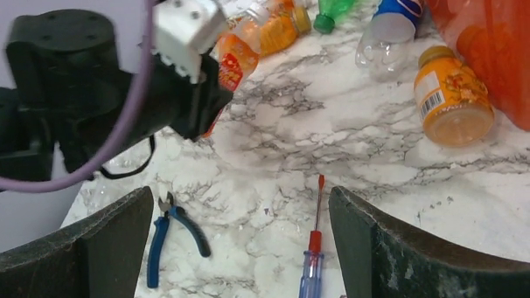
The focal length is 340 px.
Would the stray bottle near (x=456, y=115) survive a crop that discards the right half of the image?
no

Turn the image a quarter turn counterclockwise. Which of the screwdriver near (x=311, y=280) or the orange bottle near (x=237, y=46) would then be further left?
the orange bottle

For someone opposite the camera, to bring the stray bottle near (x=456, y=115) closer to the orange bottle near (x=237, y=46), should I say move it to your left or right?
right

